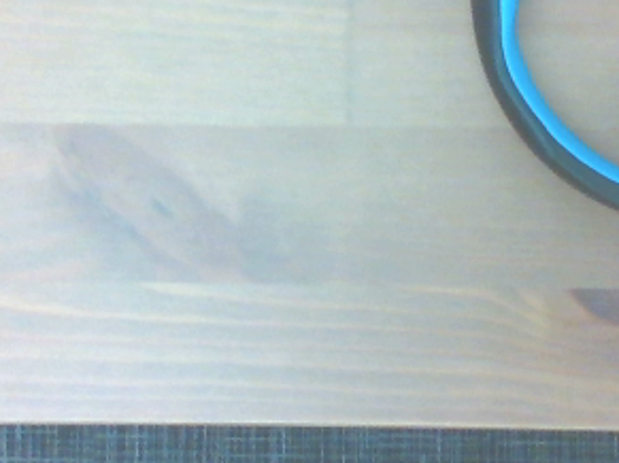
Question: Does the spot at (73, 73) sit beyond the 20 cm mark from the camera?
Answer: yes

Question: Using depth, how far is the spot at (118, 175) from the spot at (3, 398)? Answer in a sentence.
Answer: distance from the spot at (118, 175) to the spot at (3, 398) is roughly 7.2 cm

Question: please estimate depth for the spot at (288, 66)
Tell me briefly.
Answer: The depth at the spot at (288, 66) is 37.3 cm.

Question: how far away is the spot at (3, 398) from the camera in this shot
Answer in a sentence.
Answer: Along the camera's viewing axis, the spot at (3, 398) is 37.8 cm out.

Question: What's the range from the camera to the spot at (600, 226)? Tell me briefly.
Answer: The depth of the spot at (600, 226) is 37.1 cm.

Question: Can you measure the spot at (73, 73) to the spot at (600, 226)? Answer in a sentence.
Answer: Taking depth into account, the spot at (73, 73) and the spot at (600, 226) are 15.9 cm apart.

Question: how far away is the spot at (194, 313) from the camera in this shot
Answer in a sentence.
Answer: From the look of it, the spot at (194, 313) is 37.6 cm from the camera.

Question: please estimate depth for the spot at (118, 175)
Answer in a sentence.
Answer: The camera sees the spot at (118, 175) at a depth of 37.5 cm.

